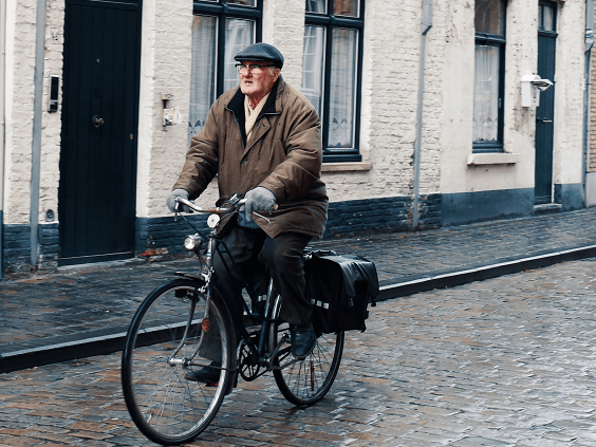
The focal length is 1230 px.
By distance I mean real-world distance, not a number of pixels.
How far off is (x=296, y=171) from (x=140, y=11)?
6.14 m

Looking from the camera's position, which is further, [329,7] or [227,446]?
[329,7]

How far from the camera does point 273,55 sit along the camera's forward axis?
220 inches

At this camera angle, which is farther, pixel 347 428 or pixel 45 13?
pixel 45 13

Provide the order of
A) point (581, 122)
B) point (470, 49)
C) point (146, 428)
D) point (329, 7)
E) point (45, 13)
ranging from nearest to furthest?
point (146, 428) < point (45, 13) < point (329, 7) < point (470, 49) < point (581, 122)

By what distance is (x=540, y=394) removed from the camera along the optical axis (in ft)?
21.4

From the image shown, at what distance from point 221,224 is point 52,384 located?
1.66 m

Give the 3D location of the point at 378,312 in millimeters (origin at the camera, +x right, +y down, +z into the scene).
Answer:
(622, 684, 9500)

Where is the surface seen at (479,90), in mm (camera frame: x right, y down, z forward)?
(2506, -1841, 17059)

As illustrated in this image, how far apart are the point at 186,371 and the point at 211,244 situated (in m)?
0.57

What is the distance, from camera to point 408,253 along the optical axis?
12.9m

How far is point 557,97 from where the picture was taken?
62.5 ft

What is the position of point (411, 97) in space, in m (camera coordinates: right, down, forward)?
(1.40, -1.55, 15.20)

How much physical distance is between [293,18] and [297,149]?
25.7 ft

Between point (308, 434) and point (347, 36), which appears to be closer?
point (308, 434)

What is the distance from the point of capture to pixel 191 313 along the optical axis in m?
5.41

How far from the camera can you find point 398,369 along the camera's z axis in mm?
7215

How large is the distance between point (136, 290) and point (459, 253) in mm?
4424

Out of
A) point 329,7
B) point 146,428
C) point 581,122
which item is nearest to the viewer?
point 146,428

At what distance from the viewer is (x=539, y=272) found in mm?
12303

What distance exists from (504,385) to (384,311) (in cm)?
282

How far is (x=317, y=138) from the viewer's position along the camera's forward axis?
5648 millimetres

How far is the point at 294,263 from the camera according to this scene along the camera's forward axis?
18.5 feet
